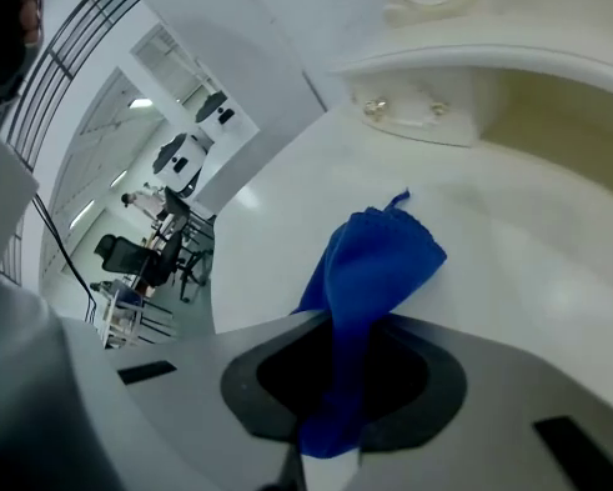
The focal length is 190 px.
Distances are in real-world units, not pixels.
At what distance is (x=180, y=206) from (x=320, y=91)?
84.31 inches

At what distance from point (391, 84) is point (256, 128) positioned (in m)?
0.637

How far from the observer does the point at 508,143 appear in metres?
0.088

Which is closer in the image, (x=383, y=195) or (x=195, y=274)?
(x=383, y=195)

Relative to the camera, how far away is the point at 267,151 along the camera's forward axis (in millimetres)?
670

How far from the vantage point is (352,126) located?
24.0 centimetres

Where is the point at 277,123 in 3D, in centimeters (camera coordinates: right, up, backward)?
(-12.0, 43.9, -61.1)

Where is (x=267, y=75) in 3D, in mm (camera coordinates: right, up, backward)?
(-157, 556, -492)

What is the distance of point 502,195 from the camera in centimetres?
8.6

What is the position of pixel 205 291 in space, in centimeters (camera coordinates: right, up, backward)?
(-113.2, -52.4, -206.1)

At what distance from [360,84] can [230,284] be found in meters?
0.279

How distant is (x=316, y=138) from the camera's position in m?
0.290

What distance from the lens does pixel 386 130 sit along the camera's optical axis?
0.177 meters

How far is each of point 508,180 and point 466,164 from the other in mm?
38

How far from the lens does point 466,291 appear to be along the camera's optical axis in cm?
8.7

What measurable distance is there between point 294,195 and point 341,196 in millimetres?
78

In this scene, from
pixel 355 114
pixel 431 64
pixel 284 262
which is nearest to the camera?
pixel 431 64

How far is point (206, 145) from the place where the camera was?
81.28 inches

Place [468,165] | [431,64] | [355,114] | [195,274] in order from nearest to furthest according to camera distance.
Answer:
[431,64]
[468,165]
[355,114]
[195,274]

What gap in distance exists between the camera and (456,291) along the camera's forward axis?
91 mm

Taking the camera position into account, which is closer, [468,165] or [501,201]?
[501,201]

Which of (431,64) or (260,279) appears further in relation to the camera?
(260,279)

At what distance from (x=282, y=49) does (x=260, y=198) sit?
0.582m
